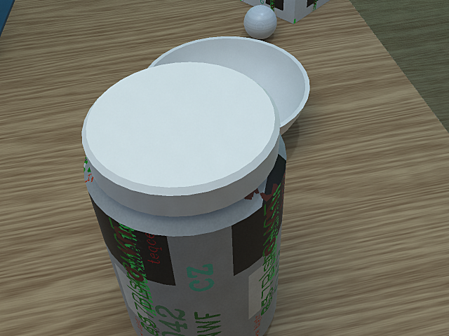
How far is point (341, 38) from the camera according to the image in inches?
18.56

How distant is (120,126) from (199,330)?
100 millimetres

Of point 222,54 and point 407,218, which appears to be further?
point 222,54

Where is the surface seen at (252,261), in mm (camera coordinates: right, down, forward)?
(11, 38, 217)

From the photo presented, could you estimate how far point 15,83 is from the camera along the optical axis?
0.442 meters

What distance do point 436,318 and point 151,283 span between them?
161 mm

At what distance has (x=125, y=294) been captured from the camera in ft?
0.811

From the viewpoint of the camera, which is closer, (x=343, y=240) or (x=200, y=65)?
(x=200, y=65)

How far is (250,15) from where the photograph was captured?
0.456m

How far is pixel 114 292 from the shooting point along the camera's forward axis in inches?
11.96

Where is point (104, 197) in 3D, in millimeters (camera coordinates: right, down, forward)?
(-44, 11, 199)

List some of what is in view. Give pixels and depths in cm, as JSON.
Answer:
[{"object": "ball", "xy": [260, 22], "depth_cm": 45.3}]

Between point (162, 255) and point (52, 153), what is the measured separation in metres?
0.213

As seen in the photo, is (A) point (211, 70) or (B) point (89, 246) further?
(B) point (89, 246)

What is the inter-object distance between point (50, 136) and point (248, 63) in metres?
0.157

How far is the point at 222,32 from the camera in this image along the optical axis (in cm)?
48.4

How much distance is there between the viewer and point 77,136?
395 millimetres

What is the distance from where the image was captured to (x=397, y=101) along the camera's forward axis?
0.410 meters
